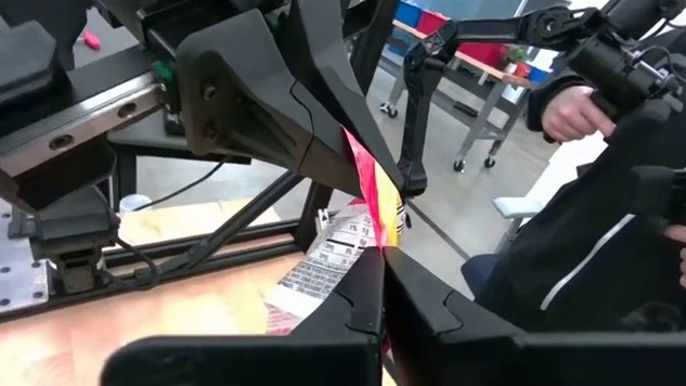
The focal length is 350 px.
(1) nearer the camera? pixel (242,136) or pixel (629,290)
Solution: Pixel (242,136).
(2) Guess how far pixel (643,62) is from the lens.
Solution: Close to 412 millimetres.
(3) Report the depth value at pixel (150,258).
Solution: Estimated at 551 millimetres.
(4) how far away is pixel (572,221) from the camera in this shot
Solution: I'd estimate 737 millimetres.
